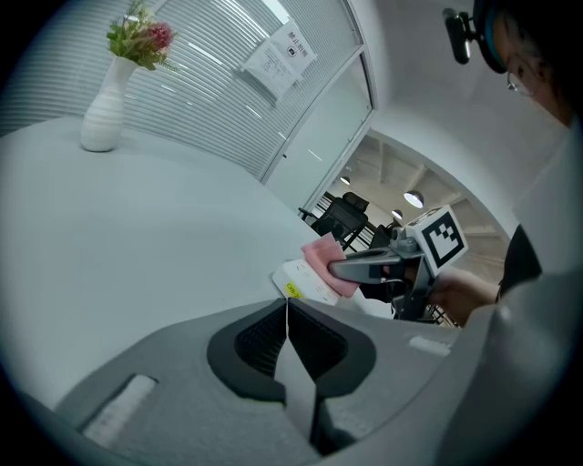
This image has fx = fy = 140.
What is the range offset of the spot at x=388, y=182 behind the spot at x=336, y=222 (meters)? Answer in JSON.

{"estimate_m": 1.8}

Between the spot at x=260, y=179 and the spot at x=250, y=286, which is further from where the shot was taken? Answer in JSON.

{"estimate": "spot at x=260, y=179"}

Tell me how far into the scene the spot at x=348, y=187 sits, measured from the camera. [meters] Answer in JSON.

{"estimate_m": 4.3}

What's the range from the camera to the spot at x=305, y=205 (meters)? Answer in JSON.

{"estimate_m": 2.0}

